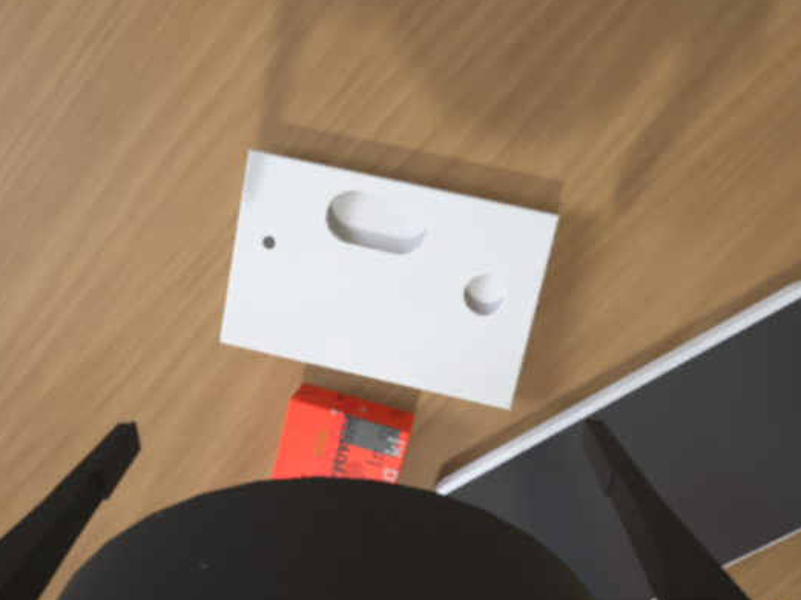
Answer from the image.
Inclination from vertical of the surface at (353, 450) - 90°
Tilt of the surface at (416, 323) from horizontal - 0°
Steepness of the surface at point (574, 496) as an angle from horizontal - 0°
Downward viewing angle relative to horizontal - 76°
